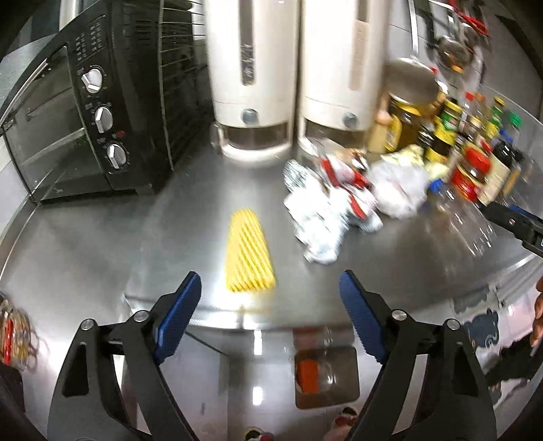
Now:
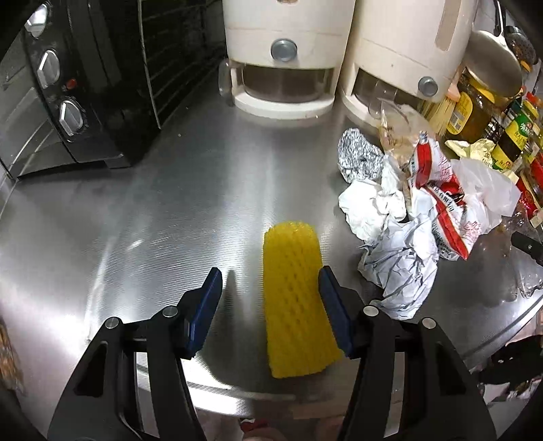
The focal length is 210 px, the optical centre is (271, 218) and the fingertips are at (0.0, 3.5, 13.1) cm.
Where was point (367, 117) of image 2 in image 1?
[312, 151]
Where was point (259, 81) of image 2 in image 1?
[237, 136]
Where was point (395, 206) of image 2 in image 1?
[319, 200]
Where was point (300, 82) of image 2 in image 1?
[266, 134]
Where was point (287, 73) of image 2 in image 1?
[256, 129]
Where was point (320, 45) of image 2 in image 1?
[272, 109]
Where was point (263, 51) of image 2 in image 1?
[236, 117]
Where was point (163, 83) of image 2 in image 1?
[174, 138]
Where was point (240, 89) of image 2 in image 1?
[226, 142]
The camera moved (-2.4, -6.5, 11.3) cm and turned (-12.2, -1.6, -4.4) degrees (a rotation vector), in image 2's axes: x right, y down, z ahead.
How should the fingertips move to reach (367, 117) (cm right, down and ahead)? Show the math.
Match in image 1: (312, 151)
Lens distortion: too large to triangulate
Depth by eye ≈ 24.4 cm
Right of the camera ≈ 13.2 cm
Down from the camera ≈ -14.1 cm
From the fingertips = (right, down, depth) − fingertips = (13.2, -14.1, 24.4) − (0.0, 3.5, 13.1) = (13.2, -17.6, 11.3) cm
Would closing now pinch that exact spot? no
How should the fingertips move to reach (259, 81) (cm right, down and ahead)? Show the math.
Match in image 1: (237, 136)
Lens distortion: noticeable, but triangulation still works here
Without the rotation = (237, 136) rotated by (12.2, 1.6, 4.4) degrees = (248, 77)
Shift in x = 248 − 259 = -11 px
Pixels from centre = 248 − 271 = -23 px
Depth = (focal length × move right − pixels from centre × move ahead) / shift = (210 × (-2.4) − (-23) × 11.3) / (-11) = (-504 − (-259.9)) / (-11) = -244.1 / (-11) = 22.2 cm
Right of the camera ≈ -1.6 cm
Down from the camera ≈ -17.3 cm
From the fingertips = (right, down, depth) − fingertips = (-1.6, -17.3, 22.2) − (0.0, 3.5, 13.1) = (-1.6, -20.8, 9.1) cm
Would closing now pinch that exact spot? no
